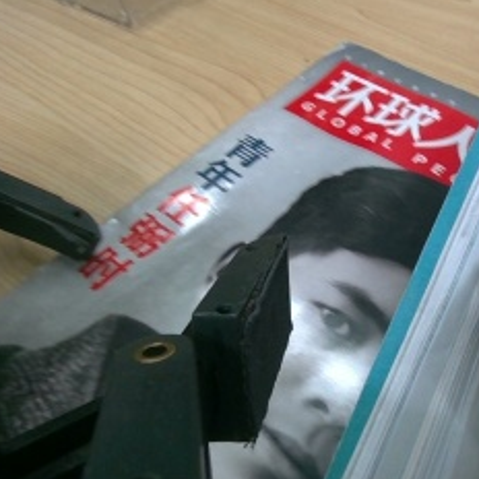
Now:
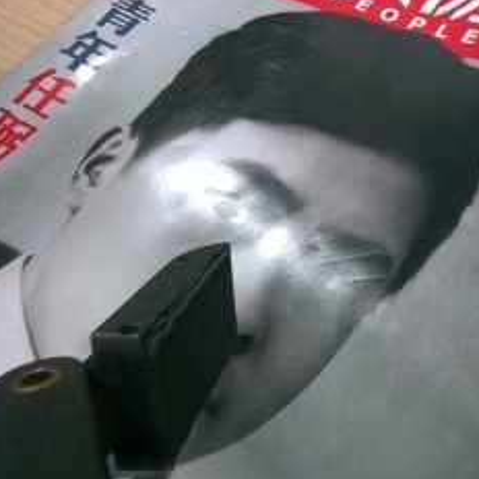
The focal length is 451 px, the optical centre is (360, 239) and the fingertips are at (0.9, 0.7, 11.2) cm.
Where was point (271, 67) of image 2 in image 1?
[367, 210]
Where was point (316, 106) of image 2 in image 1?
[401, 246]
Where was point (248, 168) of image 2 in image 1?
[349, 290]
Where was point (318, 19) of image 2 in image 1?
[403, 176]
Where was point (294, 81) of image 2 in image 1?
[385, 224]
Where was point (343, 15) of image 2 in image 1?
[422, 176]
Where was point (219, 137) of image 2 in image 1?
[326, 262]
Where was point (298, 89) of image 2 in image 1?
[388, 231]
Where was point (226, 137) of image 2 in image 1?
[331, 262]
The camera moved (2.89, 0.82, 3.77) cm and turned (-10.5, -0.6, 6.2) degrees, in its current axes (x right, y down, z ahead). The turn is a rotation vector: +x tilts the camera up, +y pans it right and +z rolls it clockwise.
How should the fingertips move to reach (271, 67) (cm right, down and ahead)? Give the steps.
Same point in image 1: (367, 210)
Lens distortion: small
With the camera's turn undone = (367, 210) rotated by (10.5, 0.6, -6.2) degrees = (364, 124)
Parallax in x = 364 - 271 = 93 px
Pixels from centre = 364 - 360 = 4 px
Depth = (focal length * move right - pixels from centre * move ahead) / parallax = (451 * 2.89 - 4 * 3.77) / 93 = (1303.39 - 15.08) / 93 = 1288.31 / 93 = 13.9 cm
Right of the camera = (x - centre x) * depth / focal length = (271 - 360) * 13.9 / 451 = -2.7 cm
Down from the camera = (y - centre y) * depth / focal length = (67 - 239) * 13.9 / 451 = -5.3 cm
Offset = (right, down, depth) - fingertips = (-2.7, -5.3, 13.9) - (0.9, 0.7, 11.2) = (-3.6, -6.0, 2.7) cm
Between the fingers? no
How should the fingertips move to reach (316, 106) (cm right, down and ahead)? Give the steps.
Same point in image 1: (401, 246)
Lens distortion: small
With the camera's turn undone = (401, 246) rotated by (10.5, 0.6, -6.2) degrees = (402, 158)
Parallax in x = 402 - 316 = 86 px
Pixels from centre = 402 - 360 = 42 px
Depth = (focal length * move right - pixels from centre * move ahead) / parallax = (451 * 2.89 - 42 * 3.77) / 86 = (1303.39 - 158.34) / 86 = 1145.05 / 86 = 13.3 cm
Right of the camera = (x - centre x) * depth / focal length = (316 - 360) * 13.3 / 451 = -1.3 cm
Down from the camera = (y - centre y) * depth / focal length = (106 - 239) * 13.3 / 451 = -3.9 cm
Offset = (right, down, depth) - fingertips = (-1.3, -3.9, 13.3) - (0.9, 0.7, 11.2) = (-2.2, -4.6, 2.1) cm
Between the fingers? no
